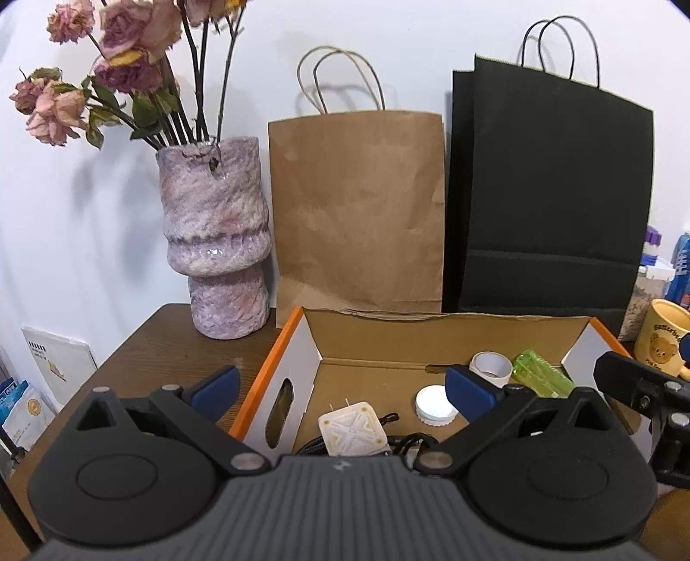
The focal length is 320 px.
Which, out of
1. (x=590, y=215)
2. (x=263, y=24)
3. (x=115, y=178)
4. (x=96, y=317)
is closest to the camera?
(x=590, y=215)

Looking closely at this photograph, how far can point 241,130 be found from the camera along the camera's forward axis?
1.272 feet

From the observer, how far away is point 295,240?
1.283ft

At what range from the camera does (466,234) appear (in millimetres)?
311

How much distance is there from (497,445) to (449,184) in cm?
35.1

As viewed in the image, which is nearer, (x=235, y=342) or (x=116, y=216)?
(x=235, y=342)

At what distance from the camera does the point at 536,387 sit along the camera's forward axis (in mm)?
273

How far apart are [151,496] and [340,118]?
14.43 inches

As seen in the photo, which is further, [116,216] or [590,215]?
[116,216]

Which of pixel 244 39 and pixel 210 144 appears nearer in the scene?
pixel 210 144

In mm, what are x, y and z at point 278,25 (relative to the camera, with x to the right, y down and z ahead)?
(-86, -352, 318)

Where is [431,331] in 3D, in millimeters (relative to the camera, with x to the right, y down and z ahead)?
(90, 44, 319)

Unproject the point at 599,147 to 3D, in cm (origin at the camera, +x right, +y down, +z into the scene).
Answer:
(28.0, -15.3, 24.2)

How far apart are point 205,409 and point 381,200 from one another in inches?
11.59

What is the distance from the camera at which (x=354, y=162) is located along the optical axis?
13.36 inches

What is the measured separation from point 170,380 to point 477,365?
33.6cm

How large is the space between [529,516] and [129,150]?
23.63 inches

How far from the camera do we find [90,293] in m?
0.544

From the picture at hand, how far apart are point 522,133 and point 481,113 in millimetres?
48

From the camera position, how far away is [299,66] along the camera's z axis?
0.342 meters

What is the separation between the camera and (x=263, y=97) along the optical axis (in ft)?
1.204

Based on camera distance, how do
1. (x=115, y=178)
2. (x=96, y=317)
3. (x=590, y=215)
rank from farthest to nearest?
(x=96, y=317)
(x=115, y=178)
(x=590, y=215)

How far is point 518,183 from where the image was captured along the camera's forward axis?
27.8cm
